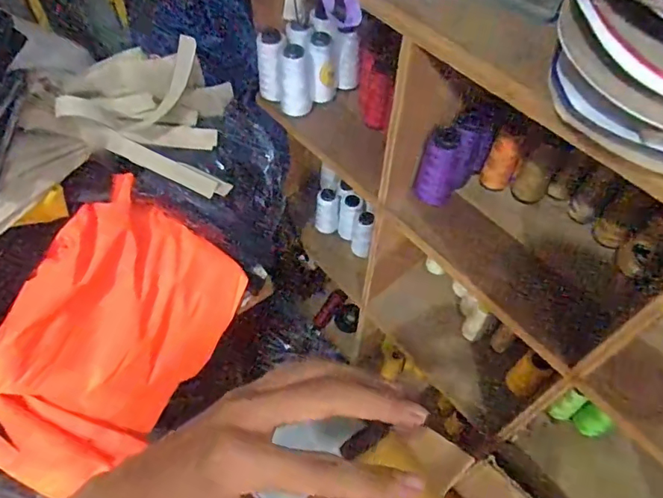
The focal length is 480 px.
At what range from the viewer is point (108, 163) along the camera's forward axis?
0.734 metres

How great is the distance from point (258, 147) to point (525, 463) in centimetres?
71.7

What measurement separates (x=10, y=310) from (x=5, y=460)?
0.297 meters

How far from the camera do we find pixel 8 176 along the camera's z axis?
2.020 ft

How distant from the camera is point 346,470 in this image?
217mm

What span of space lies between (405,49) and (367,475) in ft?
1.441

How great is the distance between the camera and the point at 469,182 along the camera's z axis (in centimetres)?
72.0

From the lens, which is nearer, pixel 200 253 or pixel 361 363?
pixel 200 253

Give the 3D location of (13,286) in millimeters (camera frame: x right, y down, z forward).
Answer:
(-432, 51, 653)

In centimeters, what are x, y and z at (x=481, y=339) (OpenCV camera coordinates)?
(28.1, 16.9, 90.3)

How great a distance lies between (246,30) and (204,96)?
134mm

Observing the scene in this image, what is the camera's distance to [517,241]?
704 millimetres

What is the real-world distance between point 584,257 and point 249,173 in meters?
0.552

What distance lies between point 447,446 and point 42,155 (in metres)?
0.710

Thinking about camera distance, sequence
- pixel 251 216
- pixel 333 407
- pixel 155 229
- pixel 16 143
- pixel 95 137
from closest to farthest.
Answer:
1. pixel 333 407
2. pixel 16 143
3. pixel 95 137
4. pixel 155 229
5. pixel 251 216

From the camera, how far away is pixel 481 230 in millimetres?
714

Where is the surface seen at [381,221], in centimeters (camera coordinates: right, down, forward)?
(7.7, -4.2, 74.7)

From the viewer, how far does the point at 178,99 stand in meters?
0.800

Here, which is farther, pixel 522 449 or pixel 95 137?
pixel 522 449

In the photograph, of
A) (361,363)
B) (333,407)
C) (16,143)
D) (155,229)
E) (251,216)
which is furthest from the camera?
(361,363)

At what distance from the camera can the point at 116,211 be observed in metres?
0.745

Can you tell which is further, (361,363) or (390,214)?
(361,363)

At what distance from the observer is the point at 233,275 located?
2.923ft
